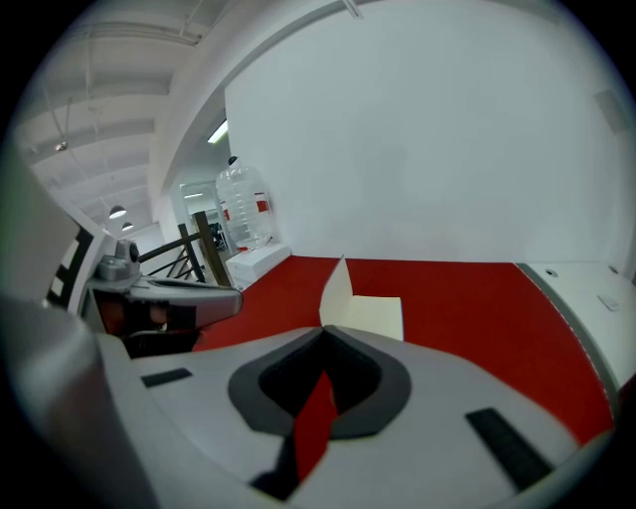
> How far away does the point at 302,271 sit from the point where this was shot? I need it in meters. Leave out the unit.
0.71
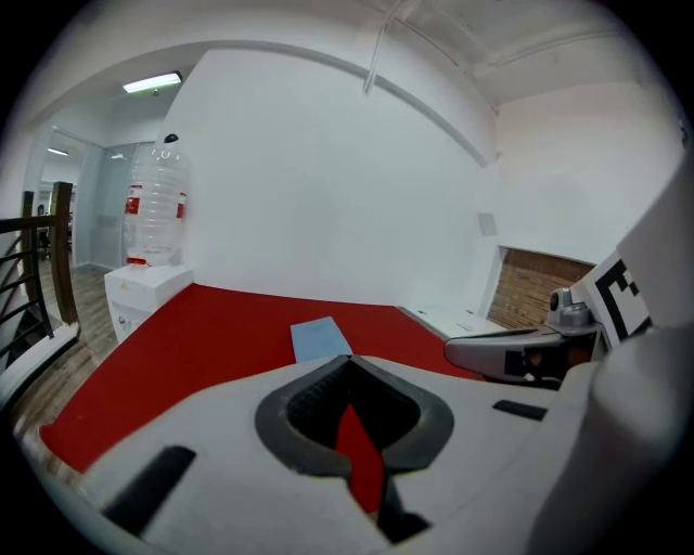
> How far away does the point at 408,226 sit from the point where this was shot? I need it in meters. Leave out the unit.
0.97
